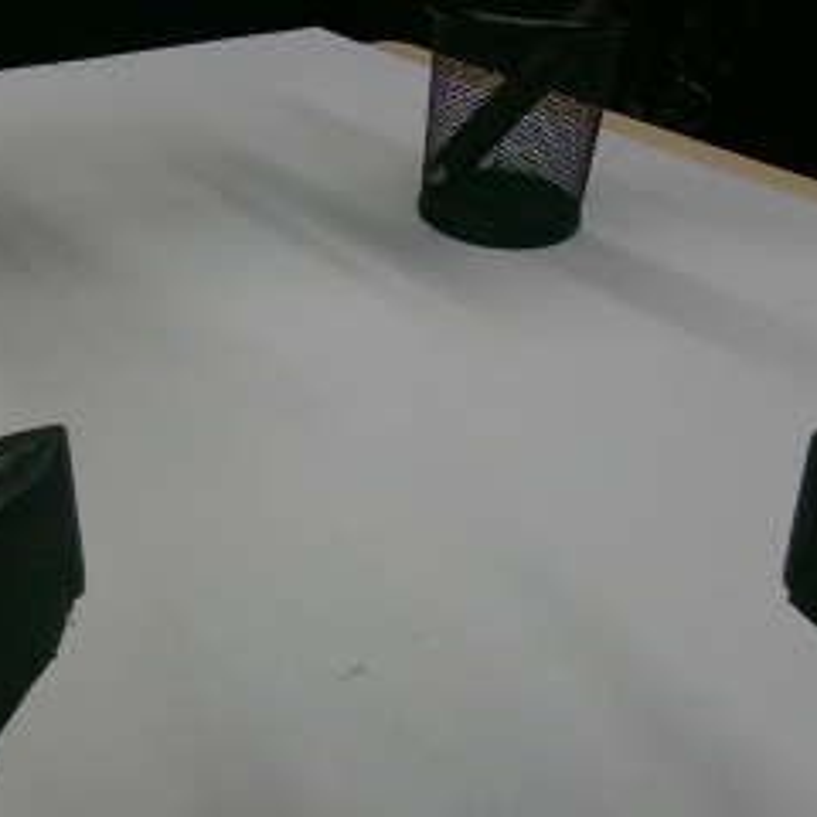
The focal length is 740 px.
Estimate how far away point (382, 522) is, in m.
0.215
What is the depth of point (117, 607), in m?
0.190
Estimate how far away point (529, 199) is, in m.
0.337
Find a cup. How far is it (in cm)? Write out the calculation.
Location: (515, 131)
Edge pixels: (426, 124), (592, 140)
Apparent span = √((592 - 426)² + (140 - 124)²) = 167 px
True span ≈ 7.5 cm
Depth = focal length · true span / apparent span = 740 · 7.5 / 167 = 33.2 cm
